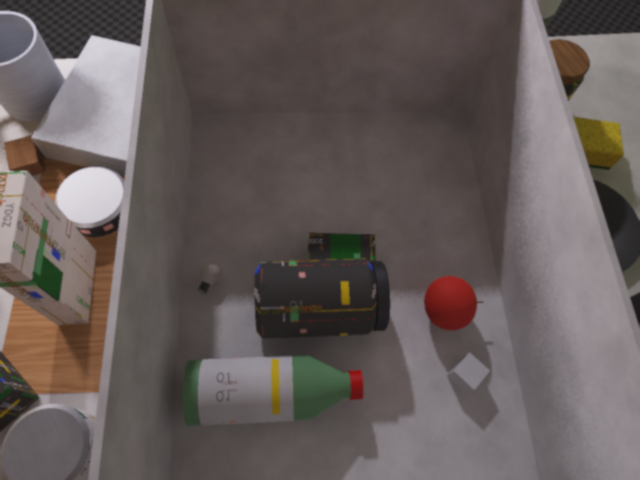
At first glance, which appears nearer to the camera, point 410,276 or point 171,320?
point 171,320

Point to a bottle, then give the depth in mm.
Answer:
[263,389], 510 mm

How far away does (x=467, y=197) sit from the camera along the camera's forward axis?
0.690 metres

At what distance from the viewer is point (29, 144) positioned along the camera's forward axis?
0.664 metres

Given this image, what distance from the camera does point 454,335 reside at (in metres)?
0.610

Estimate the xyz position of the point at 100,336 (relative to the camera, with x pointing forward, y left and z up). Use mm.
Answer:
(591, 251, -110)

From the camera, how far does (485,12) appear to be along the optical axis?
590 mm

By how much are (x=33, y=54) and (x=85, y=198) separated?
0.626 ft

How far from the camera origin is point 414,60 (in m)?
0.653

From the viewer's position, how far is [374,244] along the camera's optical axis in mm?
616

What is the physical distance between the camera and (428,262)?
64.8 centimetres

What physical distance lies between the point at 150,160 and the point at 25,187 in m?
0.110

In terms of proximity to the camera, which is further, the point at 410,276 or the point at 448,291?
the point at 410,276

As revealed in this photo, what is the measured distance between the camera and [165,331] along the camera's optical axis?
1.742ft

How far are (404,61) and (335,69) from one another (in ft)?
0.287

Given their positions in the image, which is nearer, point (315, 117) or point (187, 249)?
point (187, 249)

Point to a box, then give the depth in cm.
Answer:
(43,252), 49.2 cm

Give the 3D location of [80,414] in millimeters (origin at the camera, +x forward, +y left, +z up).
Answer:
(458, 212, -154)

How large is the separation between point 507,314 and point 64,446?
484mm
